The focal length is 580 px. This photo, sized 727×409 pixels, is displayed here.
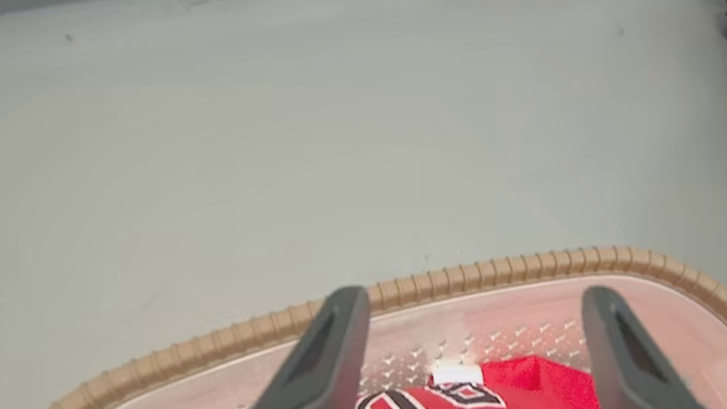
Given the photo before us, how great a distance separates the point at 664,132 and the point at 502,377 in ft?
1.022

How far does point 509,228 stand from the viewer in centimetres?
40.9

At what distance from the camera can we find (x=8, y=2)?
21.01 inches

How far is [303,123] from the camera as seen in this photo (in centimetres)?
46.3

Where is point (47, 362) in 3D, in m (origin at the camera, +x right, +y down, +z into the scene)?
(-0.178, 0.092, 0.364)

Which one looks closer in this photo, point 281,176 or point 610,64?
point 281,176

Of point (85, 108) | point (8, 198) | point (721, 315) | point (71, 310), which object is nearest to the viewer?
point (721, 315)

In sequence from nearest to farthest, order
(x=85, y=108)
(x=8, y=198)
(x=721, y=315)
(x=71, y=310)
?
(x=721, y=315) < (x=71, y=310) < (x=8, y=198) < (x=85, y=108)

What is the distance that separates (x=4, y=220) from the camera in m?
0.418

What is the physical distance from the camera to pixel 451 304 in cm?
22.4

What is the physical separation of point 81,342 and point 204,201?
11.5 centimetres

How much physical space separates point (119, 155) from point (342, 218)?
160 mm

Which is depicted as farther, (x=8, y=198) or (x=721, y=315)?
(x=8, y=198)

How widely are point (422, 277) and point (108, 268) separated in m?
0.253

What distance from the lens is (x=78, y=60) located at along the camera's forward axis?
498mm

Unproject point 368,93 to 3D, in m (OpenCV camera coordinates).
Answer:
(0.005, -0.088, 0.483)

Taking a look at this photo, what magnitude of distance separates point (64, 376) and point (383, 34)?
1.140 ft

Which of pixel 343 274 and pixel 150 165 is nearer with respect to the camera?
pixel 343 274

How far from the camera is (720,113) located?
476 mm

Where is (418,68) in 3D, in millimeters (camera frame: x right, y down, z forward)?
(47, -114, 499)

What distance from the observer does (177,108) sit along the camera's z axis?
1.546 ft

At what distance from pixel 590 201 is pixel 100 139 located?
1.165ft

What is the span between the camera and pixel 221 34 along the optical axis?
20.31 inches
